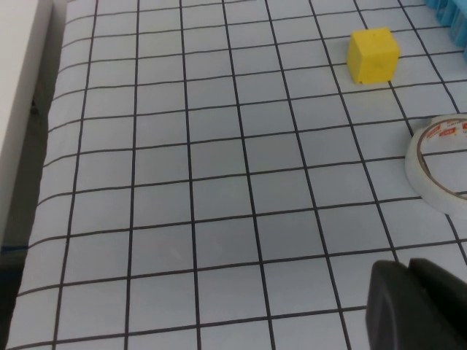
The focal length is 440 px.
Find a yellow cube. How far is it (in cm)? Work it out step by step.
Location: (373, 52)
Edges: (370, 29), (376, 82)
Span in the image = sqrt((376 - 370)^2 + (82 - 29)^2) = 53 px
Physical span: about 5.3 cm
Distance = focal length * physical span / span in the image = 440 * 5.3 / 53 = 44.0 cm
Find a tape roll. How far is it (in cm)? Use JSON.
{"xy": [441, 198], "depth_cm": 36.2}
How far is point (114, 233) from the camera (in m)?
0.37
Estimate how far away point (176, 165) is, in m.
0.41
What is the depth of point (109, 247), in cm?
36.6
